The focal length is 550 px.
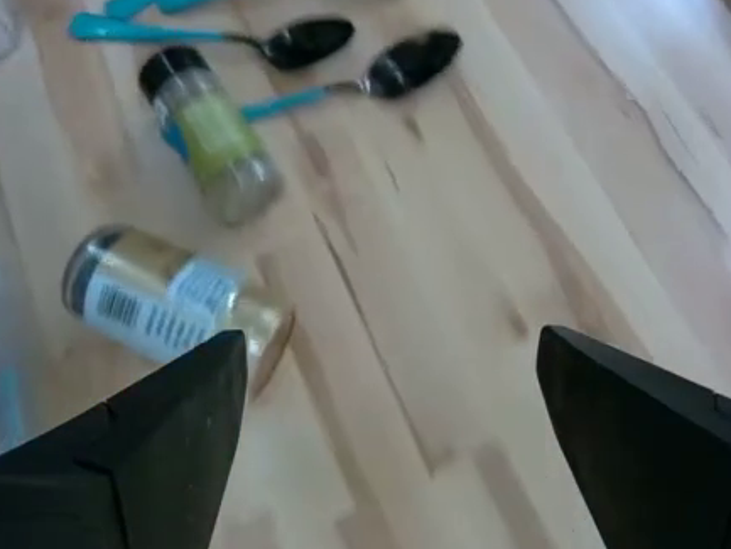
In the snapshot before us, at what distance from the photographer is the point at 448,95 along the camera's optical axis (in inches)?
14.98

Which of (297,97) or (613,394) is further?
(297,97)

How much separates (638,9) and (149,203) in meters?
0.377

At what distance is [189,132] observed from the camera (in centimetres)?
31.4

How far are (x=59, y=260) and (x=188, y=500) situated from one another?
12.23 inches

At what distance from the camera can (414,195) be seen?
0.361 metres

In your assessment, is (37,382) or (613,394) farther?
(37,382)

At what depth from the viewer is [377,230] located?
0.354 metres

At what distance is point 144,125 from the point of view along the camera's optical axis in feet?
1.192

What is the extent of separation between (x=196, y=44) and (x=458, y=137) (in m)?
0.195

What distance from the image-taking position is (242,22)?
39.0 centimetres

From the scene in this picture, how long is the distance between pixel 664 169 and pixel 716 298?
9.1cm

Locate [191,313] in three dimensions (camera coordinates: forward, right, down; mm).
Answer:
(275, -88, 19)

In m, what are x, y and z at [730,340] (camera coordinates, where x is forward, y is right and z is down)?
(0.350, 0.229, 0.041)

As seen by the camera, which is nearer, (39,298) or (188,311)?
(188,311)

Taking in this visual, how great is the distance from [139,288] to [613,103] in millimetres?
334

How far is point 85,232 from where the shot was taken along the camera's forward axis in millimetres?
342

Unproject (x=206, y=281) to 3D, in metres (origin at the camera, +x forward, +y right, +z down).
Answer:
(0.282, -0.082, 0.003)

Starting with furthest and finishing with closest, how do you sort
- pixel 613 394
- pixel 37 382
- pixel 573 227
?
pixel 573 227 > pixel 37 382 > pixel 613 394

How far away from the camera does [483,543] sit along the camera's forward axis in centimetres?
31.3

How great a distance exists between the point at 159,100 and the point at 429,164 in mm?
173

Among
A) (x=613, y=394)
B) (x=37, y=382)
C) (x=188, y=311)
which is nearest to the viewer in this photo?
(x=613, y=394)

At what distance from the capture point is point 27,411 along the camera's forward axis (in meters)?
0.292
